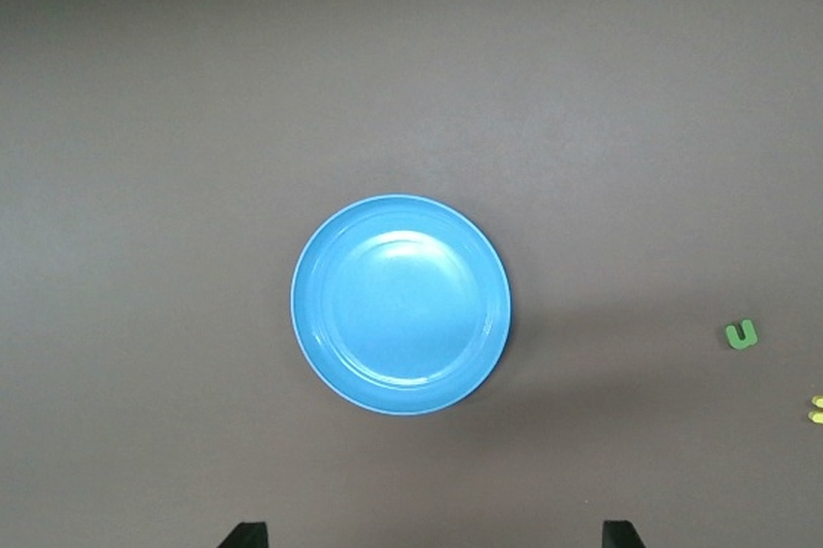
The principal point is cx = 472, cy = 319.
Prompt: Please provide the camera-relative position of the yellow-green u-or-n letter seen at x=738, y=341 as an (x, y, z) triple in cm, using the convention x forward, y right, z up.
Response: 50.3, 23.8, -2.0

